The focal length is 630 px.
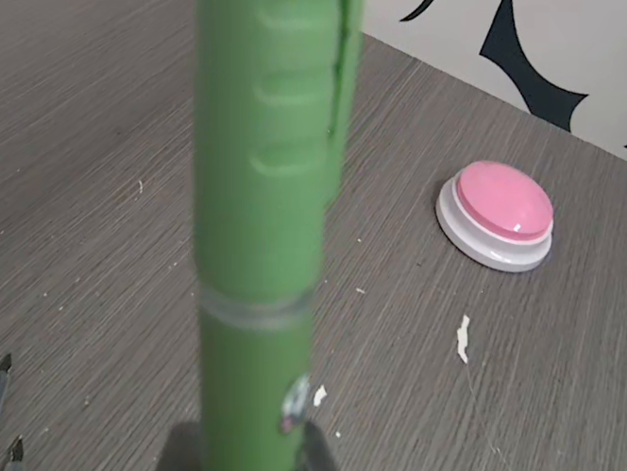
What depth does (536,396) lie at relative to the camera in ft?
1.45

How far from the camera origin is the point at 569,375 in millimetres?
459

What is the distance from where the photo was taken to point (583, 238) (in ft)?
1.79

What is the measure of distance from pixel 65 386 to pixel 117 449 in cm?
4.6

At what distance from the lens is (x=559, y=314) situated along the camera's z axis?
19.24 inches

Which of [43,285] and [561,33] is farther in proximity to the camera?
[561,33]

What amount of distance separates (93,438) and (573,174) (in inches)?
17.78

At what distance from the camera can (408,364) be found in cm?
43.4

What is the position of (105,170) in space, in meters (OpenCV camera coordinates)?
(-0.161, -0.047, 0.473)

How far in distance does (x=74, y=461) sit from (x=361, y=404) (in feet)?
0.54

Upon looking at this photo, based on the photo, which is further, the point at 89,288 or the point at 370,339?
the point at 370,339

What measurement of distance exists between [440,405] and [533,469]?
5.7cm

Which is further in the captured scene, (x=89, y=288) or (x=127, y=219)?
(x=127, y=219)

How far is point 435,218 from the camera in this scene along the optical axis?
0.52m

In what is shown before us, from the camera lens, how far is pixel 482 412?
426mm

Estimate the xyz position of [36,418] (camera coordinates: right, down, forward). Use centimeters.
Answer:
(-15.2, 9.1, 35.3)

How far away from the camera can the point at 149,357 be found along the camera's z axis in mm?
391
